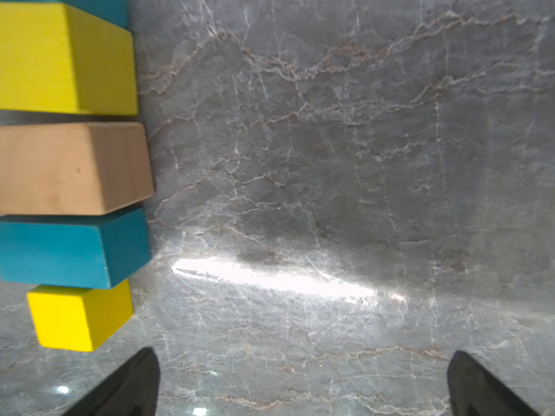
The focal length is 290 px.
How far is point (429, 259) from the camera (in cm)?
11.7
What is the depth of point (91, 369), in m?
0.156
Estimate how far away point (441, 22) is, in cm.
9.8
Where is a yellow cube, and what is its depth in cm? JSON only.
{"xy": [78, 316], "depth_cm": 11.7}
